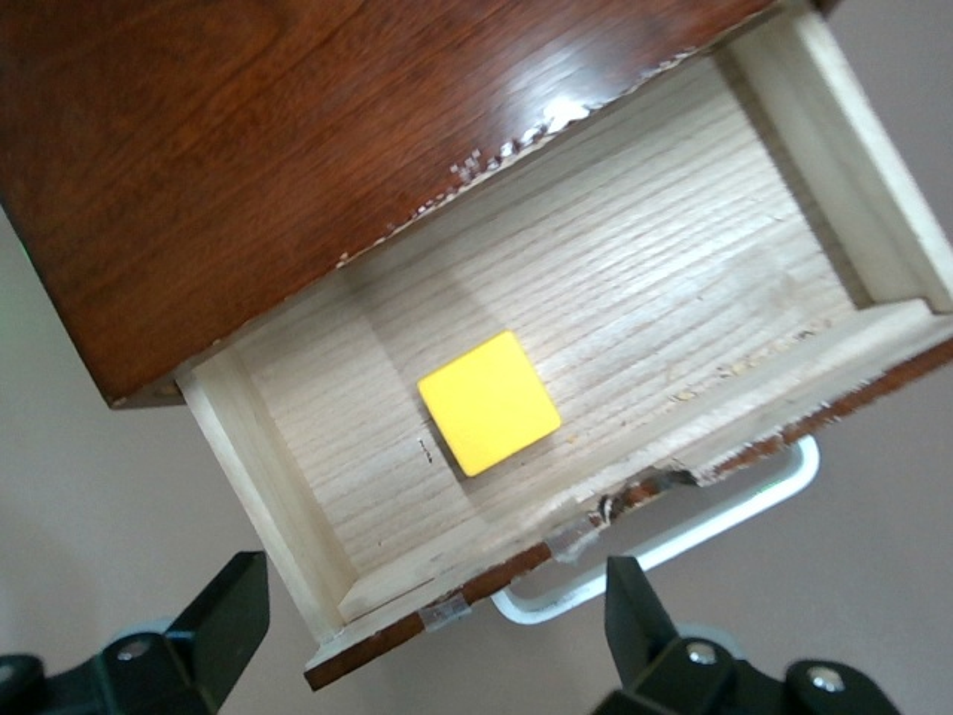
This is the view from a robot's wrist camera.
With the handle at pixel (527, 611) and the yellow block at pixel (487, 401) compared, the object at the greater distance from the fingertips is the handle.
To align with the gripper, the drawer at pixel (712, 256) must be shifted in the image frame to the left.
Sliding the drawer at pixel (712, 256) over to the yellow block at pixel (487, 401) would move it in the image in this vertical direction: down.
